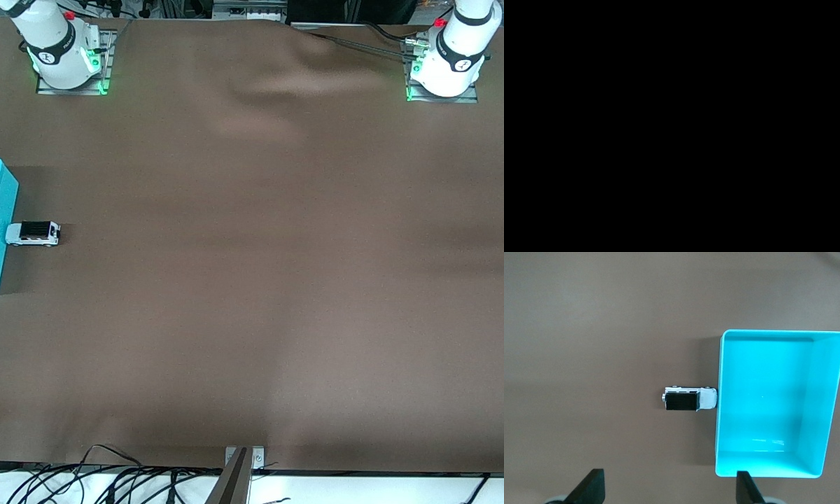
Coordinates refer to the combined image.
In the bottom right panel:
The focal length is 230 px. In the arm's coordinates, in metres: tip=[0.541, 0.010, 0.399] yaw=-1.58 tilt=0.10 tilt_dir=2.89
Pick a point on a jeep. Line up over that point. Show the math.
Jeep: pixel (689, 399)
Going straight down, the gripper lands at: (684, 381)
Offset right in the image: about 0.009 m
Offset up in the image: about -0.032 m
Image right, in the arm's axes = (cos(yaw), sin(yaw)) = (cos(-1.58), sin(-1.58)) = (-0.009, -1.000)
Image up, in the arm's axes = (-sin(yaw), cos(yaw)) = (1.000, -0.009)
Move = offset right * image right + offset up * image up = 0.009 * (-0.009, -1.000) + (-0.032) * (1.000, -0.009) = (-0.032, -0.009) m
Goal = tip + move = (0.541, 0.010) + (-0.032, -0.009) = (0.509, 0.001) m
Distance to move = sqrt((-0.032)^2 + (-0.009)^2) = 0.033 m
Lined up to begin with (within 0.02 m)? 0.033 >= 0.02, so no
